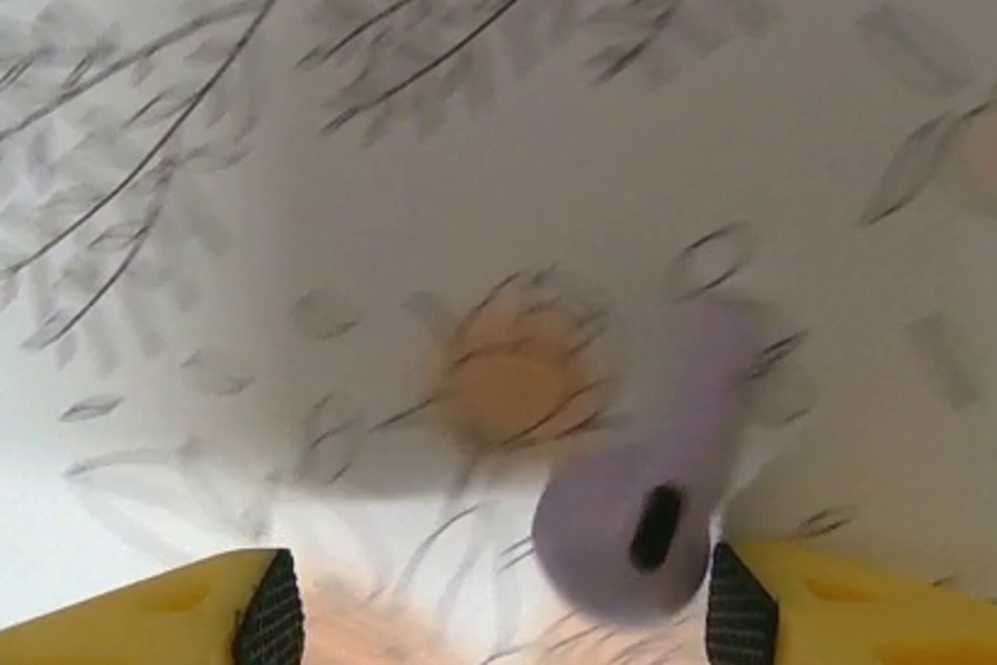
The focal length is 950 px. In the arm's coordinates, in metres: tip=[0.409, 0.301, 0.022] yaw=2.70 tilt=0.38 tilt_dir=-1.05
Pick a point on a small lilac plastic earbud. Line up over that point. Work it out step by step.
Small lilac plastic earbud: at (646, 501)
Where the gripper would land: (524, 553)
Offset right in the image ≈ 0.013 m
Offset up in the image ≈ 0.008 m
Image right, in the arm's axes = (cos(yaw), sin(yaw)) = (cos(2.70), sin(2.70)) = (-0.904, 0.427)
Image up, in the arm's axes = (-sin(yaw), cos(yaw)) = (-0.427, -0.904)
Move = offset right × image right + offset up × image up = 0.013 × (-0.904, 0.427) + 0.008 × (-0.427, -0.904) = (-0.015, -0.002) m
Goal = tip + move = (0.409, 0.301) + (-0.015, -0.002) = (0.394, 0.299) m
Distance to move = √((-0.015)² + (-0.002)²) = 0.015 m
Lined up already (within 0.02 m)? 0.015 < 0.02, so yes
